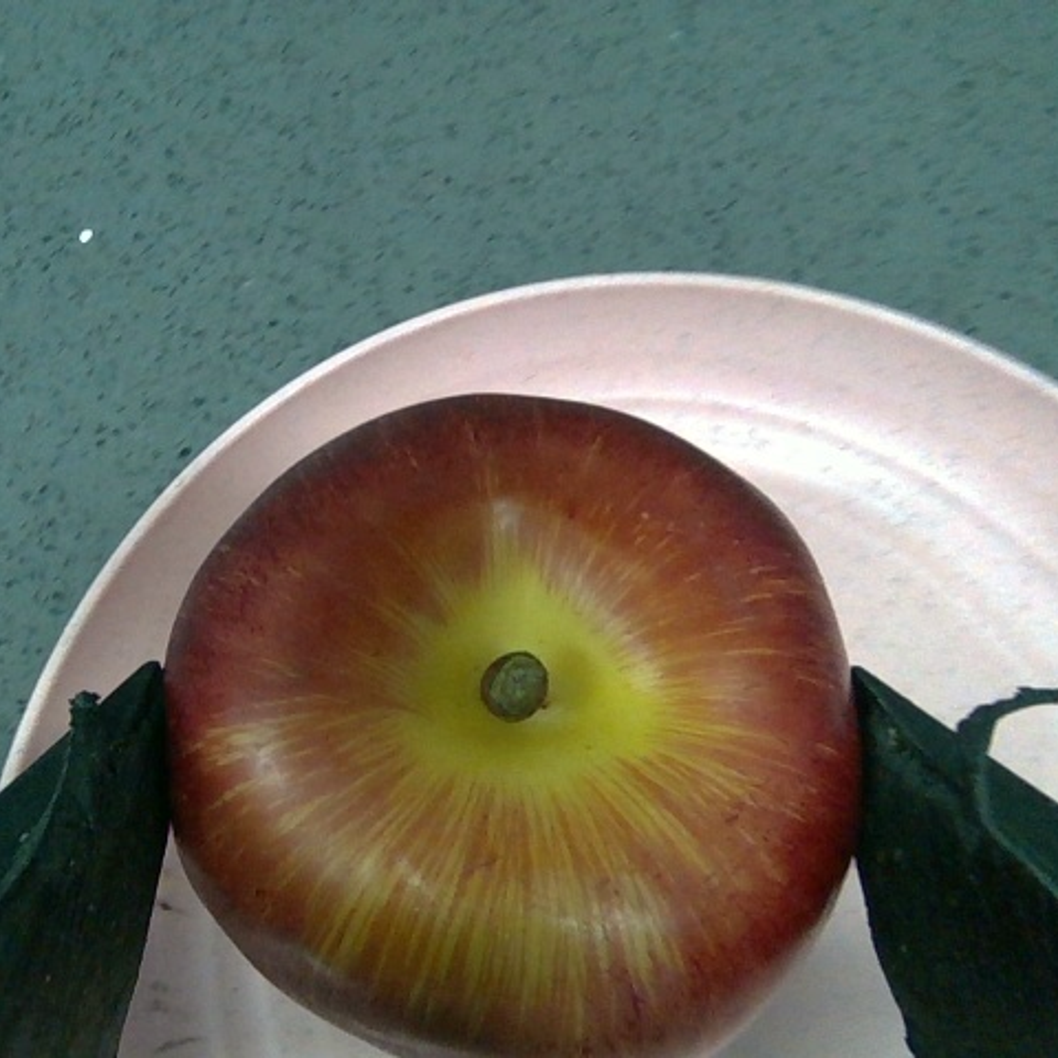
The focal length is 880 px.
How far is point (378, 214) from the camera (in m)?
0.214
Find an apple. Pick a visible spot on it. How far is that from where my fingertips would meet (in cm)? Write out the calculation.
Where the fingertips would meet: pixel (505, 704), depth ≈ 10.2 cm
Apple: pixel (514, 737), depth ≈ 7.9 cm
Ahead = object depth − fingertip depth = 7.9 − 10.2 = -2.3 cm
Right of the fingertips ≈ -0.1 cm
Down from the fingertips ≈ -0.1 cm
Straight-line distance = √(ahead² + right² + down²) = √((-2.3)² + (-0.1)² + (-0.1)²) = 2.3 cm
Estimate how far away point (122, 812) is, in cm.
8.2
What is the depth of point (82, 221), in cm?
21.4
